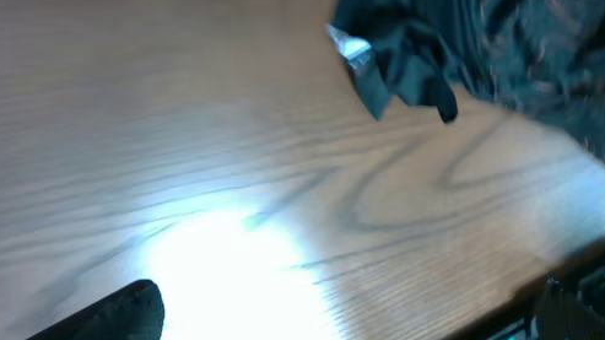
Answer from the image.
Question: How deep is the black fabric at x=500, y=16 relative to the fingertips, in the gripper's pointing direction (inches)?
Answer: Approximately 11.9 in.

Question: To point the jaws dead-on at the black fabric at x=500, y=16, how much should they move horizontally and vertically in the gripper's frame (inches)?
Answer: Shift 5.2 in right and 1.2 in up.

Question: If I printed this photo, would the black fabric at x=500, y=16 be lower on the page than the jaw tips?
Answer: No.

